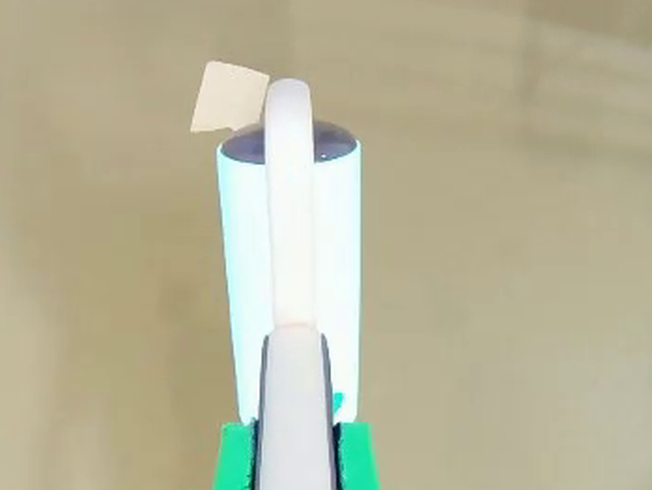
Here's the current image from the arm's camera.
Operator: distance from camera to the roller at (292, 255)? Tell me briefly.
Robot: From where the picture was taken, the roller at (292, 255) is about 0.155 m away.
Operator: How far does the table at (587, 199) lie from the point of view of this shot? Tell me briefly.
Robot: The distance from the camera to the table at (587, 199) is 0.469 m.
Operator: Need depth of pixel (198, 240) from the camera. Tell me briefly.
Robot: Pixel (198, 240) has a depth from the camera of 0.418 m.
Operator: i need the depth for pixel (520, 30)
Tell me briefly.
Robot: From where the picture was taken, pixel (520, 30) is about 0.432 m away.
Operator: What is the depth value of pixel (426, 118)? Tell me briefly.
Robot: Pixel (426, 118) sits 0.433 m from the camera.
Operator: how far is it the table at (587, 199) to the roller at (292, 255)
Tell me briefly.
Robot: The table at (587, 199) and the roller at (292, 255) sit about 0.373 m from each other.
